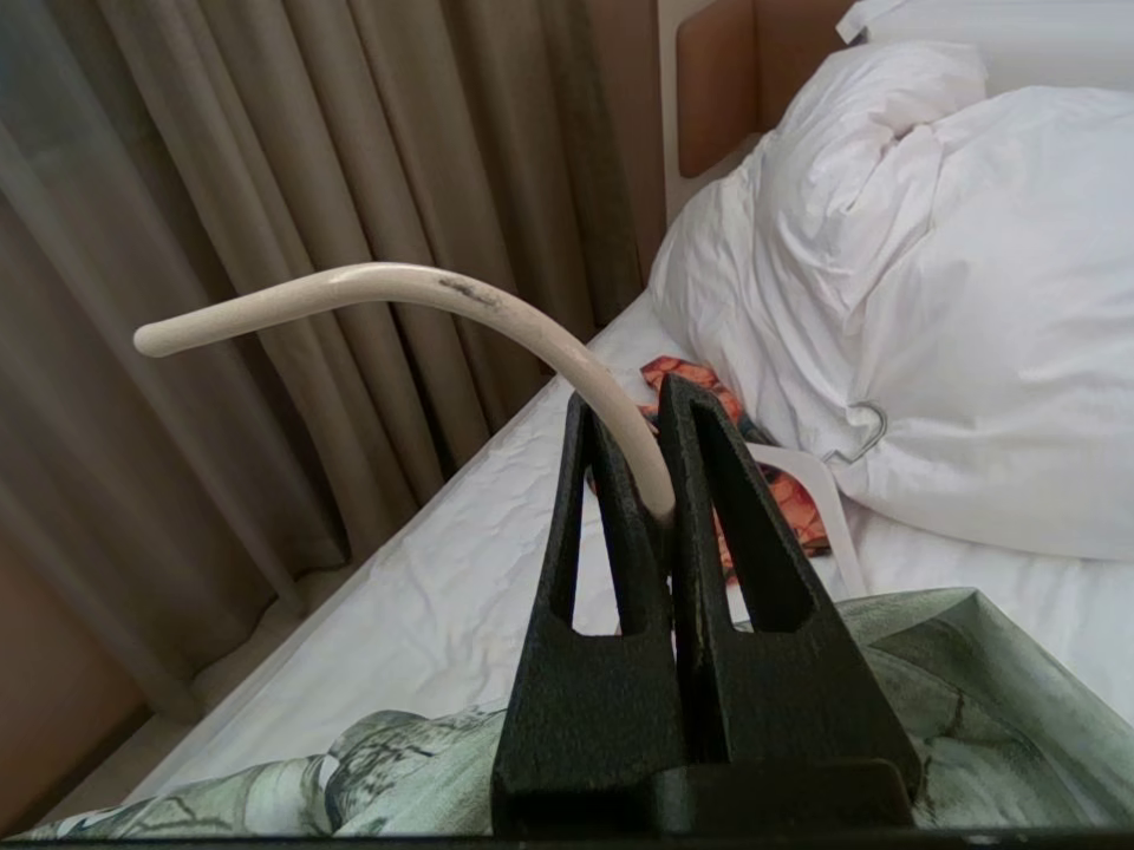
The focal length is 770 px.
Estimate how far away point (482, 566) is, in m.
1.043
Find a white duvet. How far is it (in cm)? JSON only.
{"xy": [1029, 267], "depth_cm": 82.1}
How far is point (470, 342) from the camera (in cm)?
182.4
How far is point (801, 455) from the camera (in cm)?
97.4
